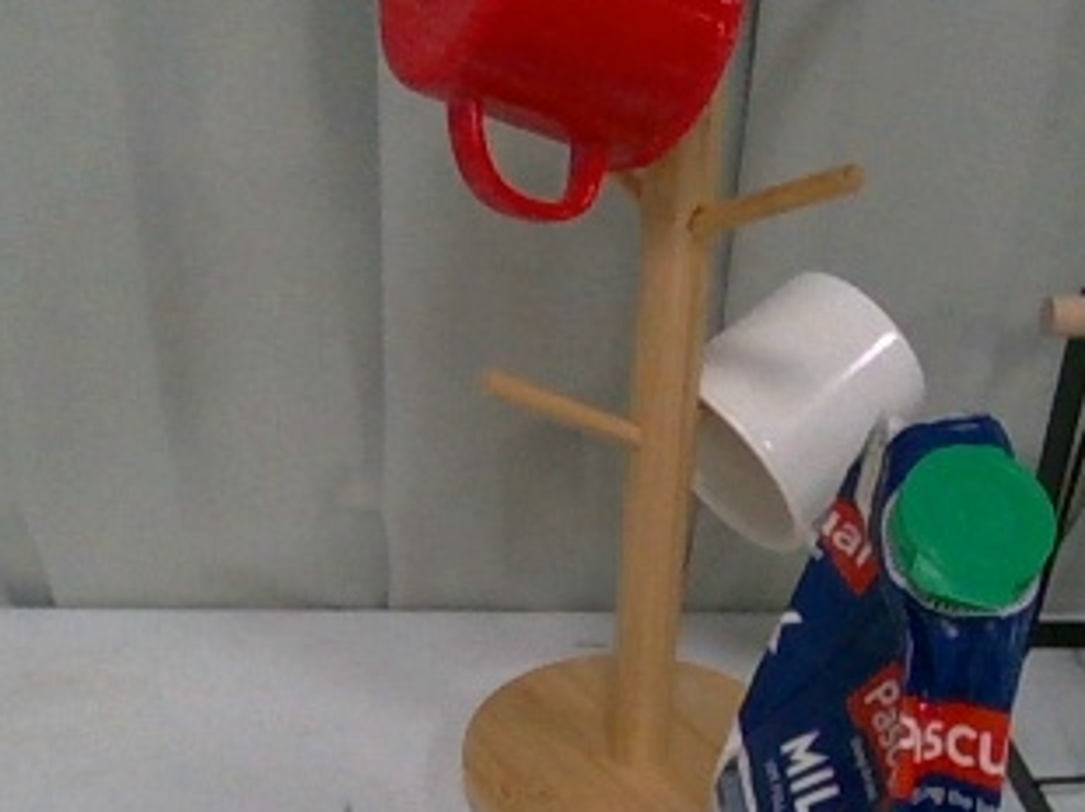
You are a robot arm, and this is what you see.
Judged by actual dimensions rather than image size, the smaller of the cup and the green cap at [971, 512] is the green cap.
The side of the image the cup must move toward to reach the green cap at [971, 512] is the right.
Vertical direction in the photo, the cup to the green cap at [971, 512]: down.
